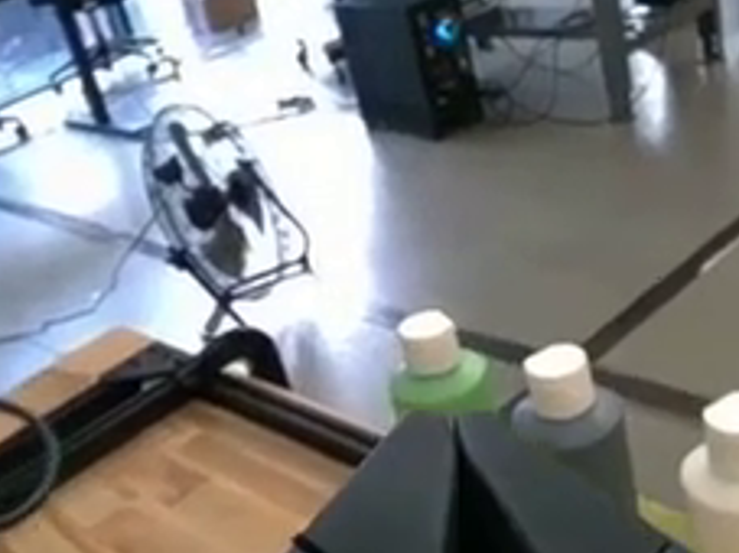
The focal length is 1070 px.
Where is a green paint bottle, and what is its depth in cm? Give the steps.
Position in the image: (444, 385)
Edge pixels: (402, 364), (489, 364)
Size in the image = 489 − 402 = 87 px
Physical size ≈ 4.5 cm
Distance = focal length × physical size ÷ size in the image = 1070 × 4.5 ÷ 87 = 55.3 cm
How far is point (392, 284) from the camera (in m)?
2.811
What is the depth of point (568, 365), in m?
0.455
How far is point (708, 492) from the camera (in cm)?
40.2
